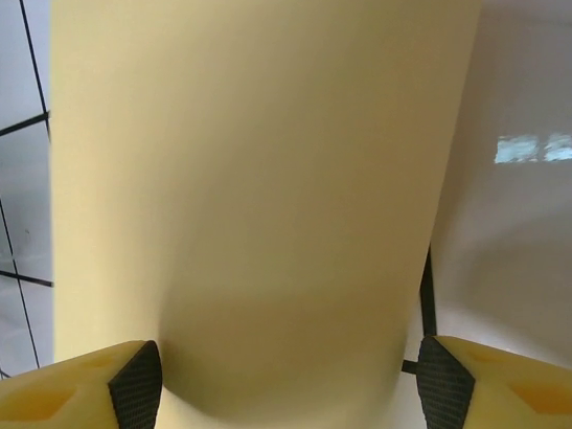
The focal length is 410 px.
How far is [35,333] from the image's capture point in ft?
0.977

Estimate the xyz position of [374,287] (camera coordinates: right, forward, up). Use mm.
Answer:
(21, 100, -17)

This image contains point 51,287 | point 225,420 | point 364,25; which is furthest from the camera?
point 51,287

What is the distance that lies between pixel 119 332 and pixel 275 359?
42 millimetres

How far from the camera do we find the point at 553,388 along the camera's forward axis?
0.069 metres

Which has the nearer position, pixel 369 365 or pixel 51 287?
pixel 369 365

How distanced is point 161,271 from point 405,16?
0.258 ft

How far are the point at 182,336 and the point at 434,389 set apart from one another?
58 millimetres

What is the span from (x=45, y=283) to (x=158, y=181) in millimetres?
218

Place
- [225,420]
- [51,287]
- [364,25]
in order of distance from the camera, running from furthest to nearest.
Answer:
[51,287] → [225,420] → [364,25]

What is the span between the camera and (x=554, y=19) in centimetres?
8.1

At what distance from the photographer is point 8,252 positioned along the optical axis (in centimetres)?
29.7

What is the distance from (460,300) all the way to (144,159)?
85 mm

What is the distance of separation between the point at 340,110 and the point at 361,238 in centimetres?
2.9

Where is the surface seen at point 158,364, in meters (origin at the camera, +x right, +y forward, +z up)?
(-0.029, 0.093, -0.034)

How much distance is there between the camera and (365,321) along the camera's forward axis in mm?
102

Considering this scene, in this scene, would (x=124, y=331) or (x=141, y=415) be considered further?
(x=124, y=331)

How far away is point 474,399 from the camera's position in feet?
0.223

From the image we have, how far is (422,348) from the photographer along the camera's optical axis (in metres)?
0.090

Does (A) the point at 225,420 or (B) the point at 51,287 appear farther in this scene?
(B) the point at 51,287

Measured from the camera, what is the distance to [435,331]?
11.0cm

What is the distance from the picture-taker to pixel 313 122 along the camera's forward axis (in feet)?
0.287

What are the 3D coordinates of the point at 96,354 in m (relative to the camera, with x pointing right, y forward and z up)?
(-0.038, 0.081, -0.028)
